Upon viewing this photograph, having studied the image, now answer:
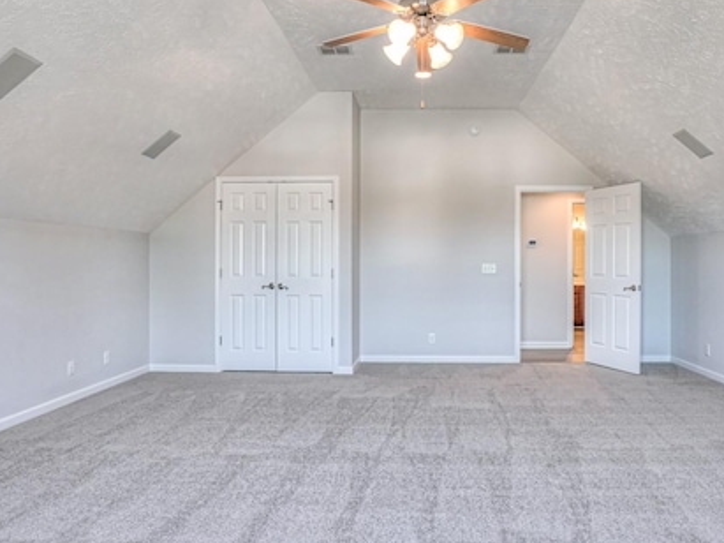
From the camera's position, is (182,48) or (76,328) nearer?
(182,48)

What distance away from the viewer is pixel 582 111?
4525 mm

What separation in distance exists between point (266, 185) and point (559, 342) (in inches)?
172

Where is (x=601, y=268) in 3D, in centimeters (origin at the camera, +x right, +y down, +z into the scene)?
(273, -3, 546)

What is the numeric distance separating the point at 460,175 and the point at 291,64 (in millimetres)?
2311

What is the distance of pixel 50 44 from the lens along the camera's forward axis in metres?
2.84

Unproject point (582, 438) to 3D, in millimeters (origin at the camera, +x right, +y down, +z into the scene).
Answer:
(1525, 1144, 3369)

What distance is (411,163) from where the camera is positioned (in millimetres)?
5899

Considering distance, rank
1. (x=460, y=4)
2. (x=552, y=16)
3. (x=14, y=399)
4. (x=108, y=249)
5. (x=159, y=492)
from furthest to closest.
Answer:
(x=108, y=249) → (x=14, y=399) → (x=552, y=16) → (x=159, y=492) → (x=460, y=4)

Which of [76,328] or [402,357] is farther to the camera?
[402,357]

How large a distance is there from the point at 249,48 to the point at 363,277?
2842 millimetres

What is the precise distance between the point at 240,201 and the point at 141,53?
245cm

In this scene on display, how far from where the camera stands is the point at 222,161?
18.0 feet

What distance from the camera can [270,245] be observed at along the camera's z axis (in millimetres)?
5643

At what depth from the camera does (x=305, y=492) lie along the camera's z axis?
109 inches

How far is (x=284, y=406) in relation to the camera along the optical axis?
4.37 metres

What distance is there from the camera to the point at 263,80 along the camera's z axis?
14.8 feet

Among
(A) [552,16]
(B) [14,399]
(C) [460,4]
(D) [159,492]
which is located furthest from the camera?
(B) [14,399]

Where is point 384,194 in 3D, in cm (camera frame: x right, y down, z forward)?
(29, -91, 594)

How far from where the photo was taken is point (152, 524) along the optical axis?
2.53 m

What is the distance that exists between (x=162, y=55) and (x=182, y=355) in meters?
3.40

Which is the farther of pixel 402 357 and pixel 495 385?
pixel 402 357

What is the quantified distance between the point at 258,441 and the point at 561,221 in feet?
16.7
